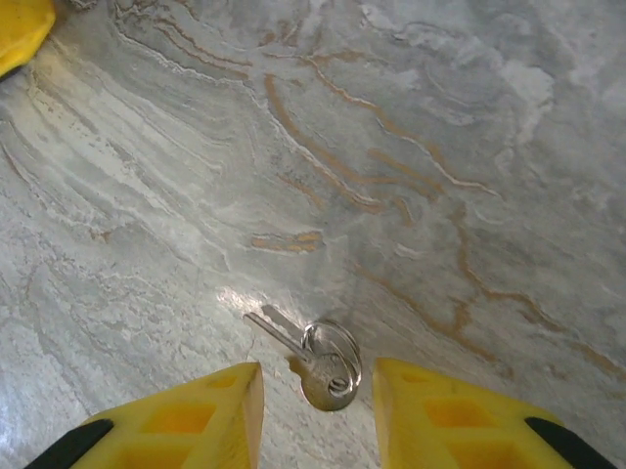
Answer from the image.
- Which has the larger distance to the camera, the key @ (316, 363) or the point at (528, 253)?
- The key @ (316, 363)
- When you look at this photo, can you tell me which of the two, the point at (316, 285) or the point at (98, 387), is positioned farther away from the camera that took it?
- The point at (98, 387)
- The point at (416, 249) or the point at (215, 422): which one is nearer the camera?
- The point at (215, 422)
